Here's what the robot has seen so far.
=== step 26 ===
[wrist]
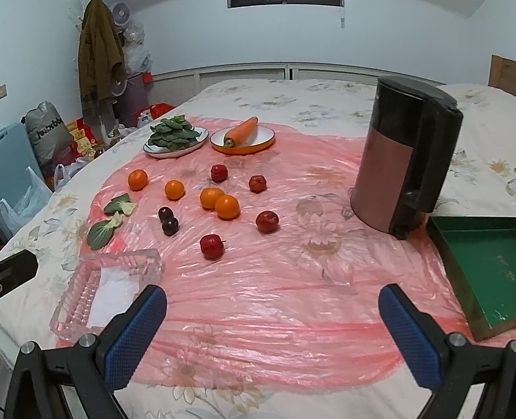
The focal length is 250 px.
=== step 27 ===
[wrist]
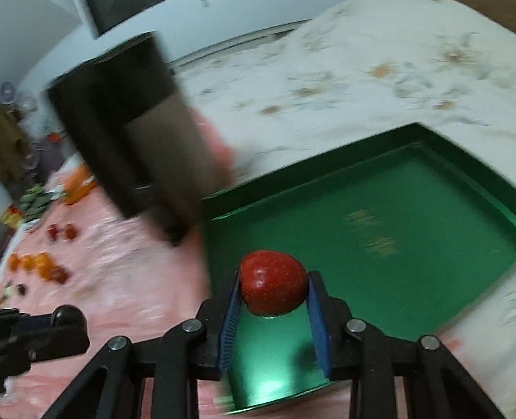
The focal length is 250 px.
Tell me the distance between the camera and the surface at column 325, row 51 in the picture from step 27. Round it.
around 64 centimeters
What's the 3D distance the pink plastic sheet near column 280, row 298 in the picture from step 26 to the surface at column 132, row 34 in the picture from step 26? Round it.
around 246 centimeters
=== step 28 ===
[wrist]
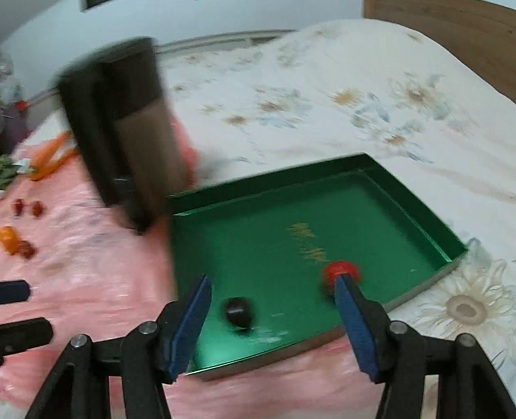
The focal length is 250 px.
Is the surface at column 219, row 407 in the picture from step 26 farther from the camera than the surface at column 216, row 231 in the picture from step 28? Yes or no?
no
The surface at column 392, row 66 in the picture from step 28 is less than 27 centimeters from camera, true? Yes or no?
no
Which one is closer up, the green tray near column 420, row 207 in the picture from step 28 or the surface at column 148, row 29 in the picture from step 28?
the green tray near column 420, row 207 in the picture from step 28
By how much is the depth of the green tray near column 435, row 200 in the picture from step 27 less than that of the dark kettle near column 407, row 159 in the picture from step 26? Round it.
9 centimeters
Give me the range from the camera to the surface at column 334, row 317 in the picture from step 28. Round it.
around 21 centimeters
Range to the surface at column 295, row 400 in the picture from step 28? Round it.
around 15 centimeters
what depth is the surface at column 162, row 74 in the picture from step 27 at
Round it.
around 22 centimeters
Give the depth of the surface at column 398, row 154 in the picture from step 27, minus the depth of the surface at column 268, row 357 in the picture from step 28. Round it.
11 centimeters
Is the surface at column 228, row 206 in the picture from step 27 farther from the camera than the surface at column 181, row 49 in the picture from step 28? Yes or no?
no
